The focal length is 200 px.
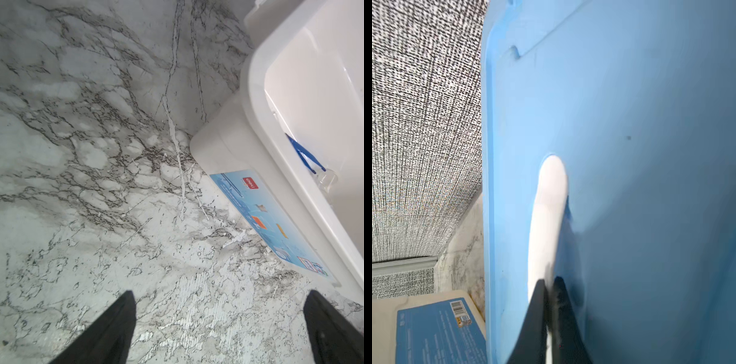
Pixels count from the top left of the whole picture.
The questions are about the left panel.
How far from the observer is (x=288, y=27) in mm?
130

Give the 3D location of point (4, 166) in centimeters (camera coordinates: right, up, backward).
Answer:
(-16.1, 1.3, -22.4)

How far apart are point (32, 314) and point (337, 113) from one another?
1.473 ft

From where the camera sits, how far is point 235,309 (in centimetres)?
29.7

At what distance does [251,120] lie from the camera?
0.122 metres

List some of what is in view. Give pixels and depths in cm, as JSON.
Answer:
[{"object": "white bin", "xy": [234, 148], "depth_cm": 17.9}]

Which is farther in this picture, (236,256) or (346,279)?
(236,256)

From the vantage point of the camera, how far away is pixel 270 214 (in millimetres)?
217

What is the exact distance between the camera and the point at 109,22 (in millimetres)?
264

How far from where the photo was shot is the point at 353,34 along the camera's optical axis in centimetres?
21.3

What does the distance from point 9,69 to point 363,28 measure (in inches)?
14.78

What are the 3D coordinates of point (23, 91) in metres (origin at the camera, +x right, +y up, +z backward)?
(-0.150, 0.082, -0.232)

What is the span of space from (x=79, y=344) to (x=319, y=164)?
1.390 ft

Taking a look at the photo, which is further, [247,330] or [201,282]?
[247,330]

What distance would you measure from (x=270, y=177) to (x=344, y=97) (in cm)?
22.0

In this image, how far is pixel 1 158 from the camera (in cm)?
22.3

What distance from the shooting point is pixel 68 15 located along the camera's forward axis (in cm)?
25.0
